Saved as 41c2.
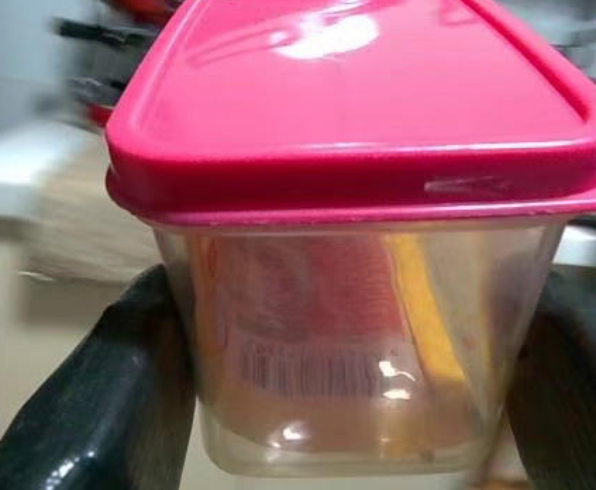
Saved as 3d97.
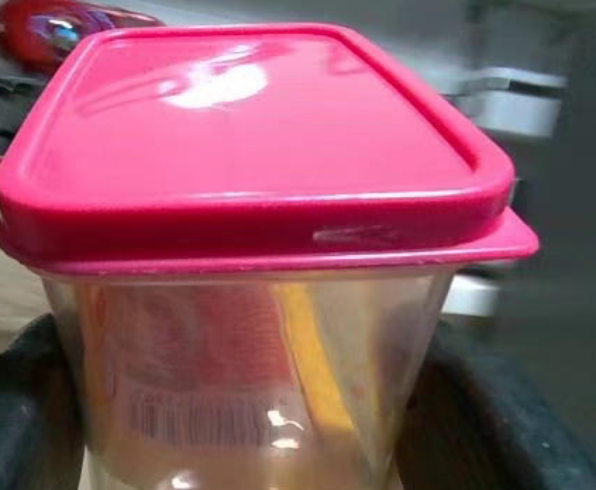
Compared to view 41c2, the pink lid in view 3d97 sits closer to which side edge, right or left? Left.
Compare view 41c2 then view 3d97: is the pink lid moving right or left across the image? Left.
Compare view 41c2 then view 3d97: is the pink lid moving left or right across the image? Left.
